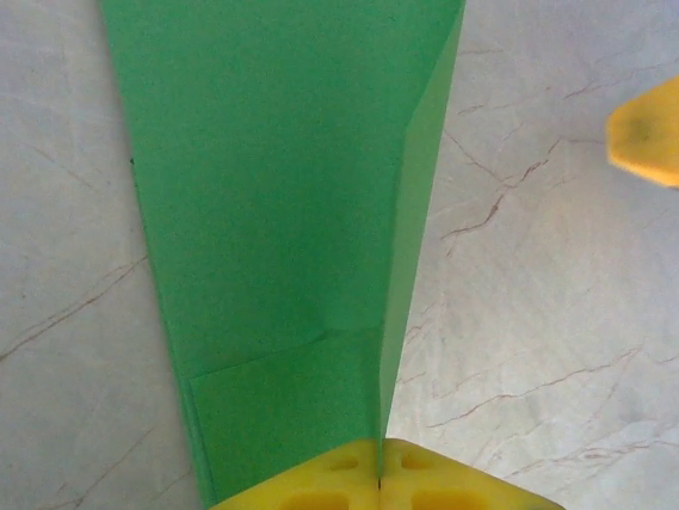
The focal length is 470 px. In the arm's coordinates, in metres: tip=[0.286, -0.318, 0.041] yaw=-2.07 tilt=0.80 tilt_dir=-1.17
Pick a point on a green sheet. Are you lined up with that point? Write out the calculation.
Green sheet: at (284, 120)
Where the gripper would land, going straight down: (332, 448)
Error right in the picture ≈ -0.016 m
Error up in the picture ≈ 0.077 m
Picture right, in the arm's axes = (cos(yaw), sin(yaw)) = (cos(-2.07), sin(-2.07)) = (-0.479, -0.878)
Picture up, in the arm's axes = (-sin(yaw), cos(yaw)) = (0.878, -0.479)
Move = error right × picture right + error up × picture up = -0.016 × (-0.479, -0.878) + 0.077 × (0.878, -0.479) = (0.075, -0.023) m
Goal = tip + move = (0.286, -0.318) + (0.075, -0.023) = (0.361, -0.341) m
Distance to move = √(0.075² + (-0.023)²) = 0.078 m
Lined up (within 0.02 m)? 0.078 ≥ 0.02, so no
